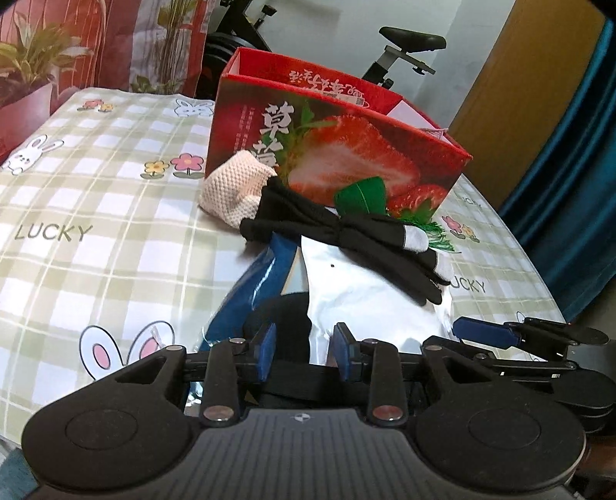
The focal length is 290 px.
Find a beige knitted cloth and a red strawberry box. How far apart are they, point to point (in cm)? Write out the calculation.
Beige knitted cloth: pixel (231, 190), depth ≈ 24.5 cm
Red strawberry box: pixel (328, 129), depth ≈ 26.3 cm
Difference across the image ≈ 11.1 cm
Depth difference = 26.3 - 24.5 = 1.8 cm
Straight-line distance = √(difference across the image² + depth difference²) = √(11.1² + 1.8²) = 11.2 cm
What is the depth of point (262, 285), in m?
0.197
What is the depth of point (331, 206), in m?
0.340
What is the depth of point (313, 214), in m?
0.229
